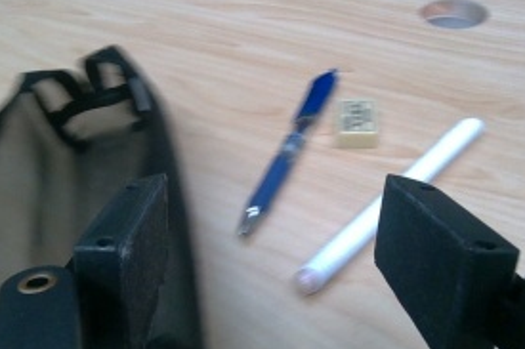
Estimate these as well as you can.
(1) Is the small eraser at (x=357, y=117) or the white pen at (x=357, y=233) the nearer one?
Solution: white pen
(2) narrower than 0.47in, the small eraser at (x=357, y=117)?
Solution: no
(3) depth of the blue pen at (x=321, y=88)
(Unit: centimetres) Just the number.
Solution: 27.8
